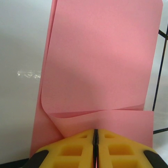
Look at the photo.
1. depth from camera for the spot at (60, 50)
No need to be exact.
The depth is 7 centimetres.
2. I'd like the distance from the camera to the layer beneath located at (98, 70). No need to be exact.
About 9 centimetres.
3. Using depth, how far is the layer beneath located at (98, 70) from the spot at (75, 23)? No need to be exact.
It comes to 3 centimetres.
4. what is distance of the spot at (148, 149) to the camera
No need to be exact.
Its depth is about 6 centimetres.
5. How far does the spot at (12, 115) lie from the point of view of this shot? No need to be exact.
It's 6 centimetres away.
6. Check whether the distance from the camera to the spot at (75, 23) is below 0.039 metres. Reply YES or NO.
NO
